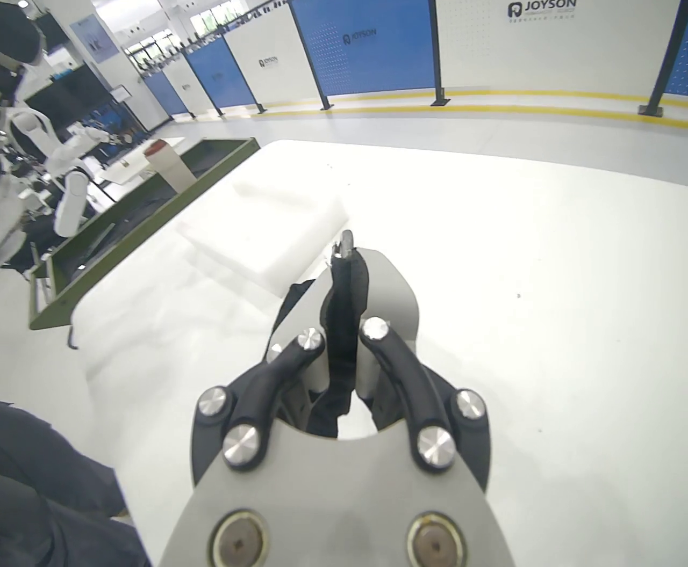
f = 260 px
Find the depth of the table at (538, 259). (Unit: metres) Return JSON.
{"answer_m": 0.25}
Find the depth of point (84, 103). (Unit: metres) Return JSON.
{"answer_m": 3.86}
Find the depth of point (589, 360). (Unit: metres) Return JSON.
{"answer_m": 0.19}
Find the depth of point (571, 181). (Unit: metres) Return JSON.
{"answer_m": 0.30}
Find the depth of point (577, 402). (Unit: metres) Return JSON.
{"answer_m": 0.18}
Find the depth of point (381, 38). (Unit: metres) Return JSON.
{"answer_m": 2.13}
